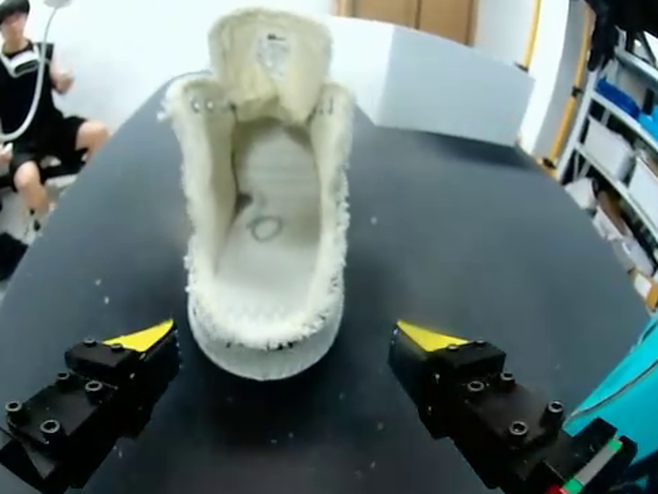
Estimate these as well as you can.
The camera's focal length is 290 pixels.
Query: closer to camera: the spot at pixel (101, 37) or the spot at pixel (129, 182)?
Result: the spot at pixel (129, 182)
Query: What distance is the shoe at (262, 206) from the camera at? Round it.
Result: 19 cm
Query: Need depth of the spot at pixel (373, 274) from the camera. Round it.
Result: 18 cm
